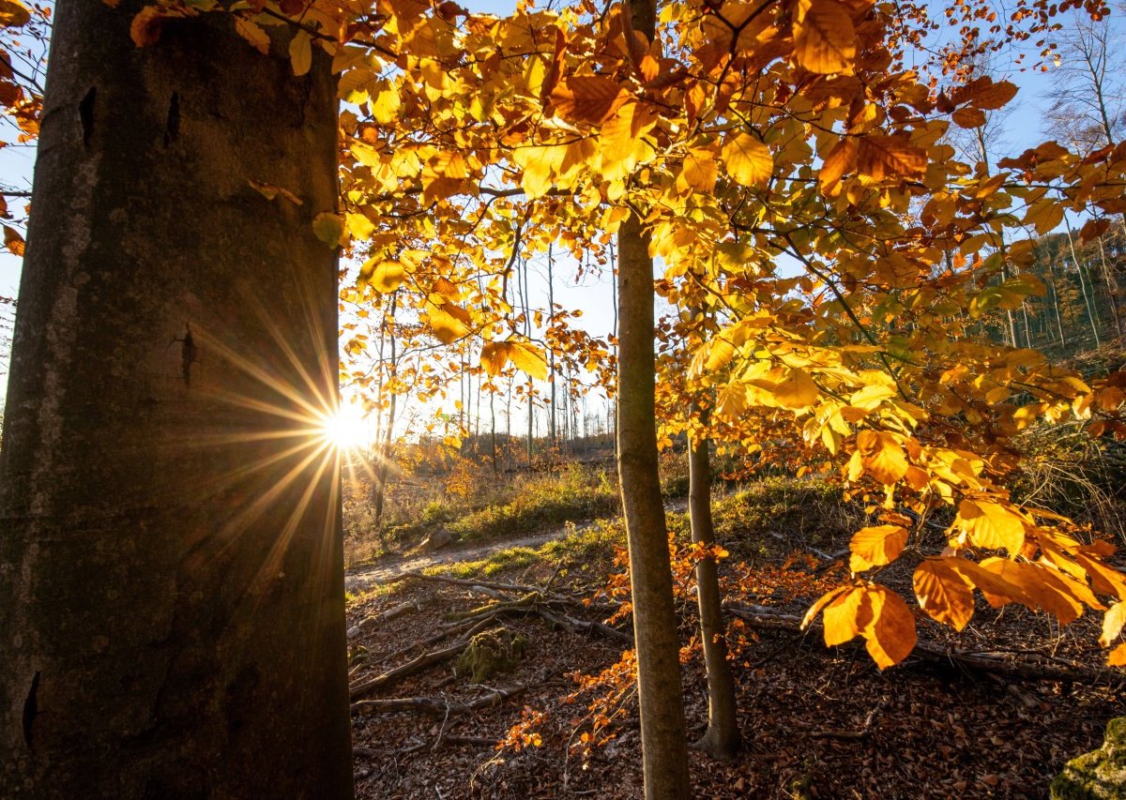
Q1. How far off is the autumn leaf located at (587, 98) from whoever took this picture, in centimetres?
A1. 49.1 centimetres

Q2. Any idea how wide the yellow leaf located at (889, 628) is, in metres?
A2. 0.049 metres

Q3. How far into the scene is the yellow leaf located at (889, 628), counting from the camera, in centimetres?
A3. 51.8 centimetres

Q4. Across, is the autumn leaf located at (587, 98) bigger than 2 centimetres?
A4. Yep

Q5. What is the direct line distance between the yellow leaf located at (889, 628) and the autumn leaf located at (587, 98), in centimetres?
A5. 54.9 centimetres

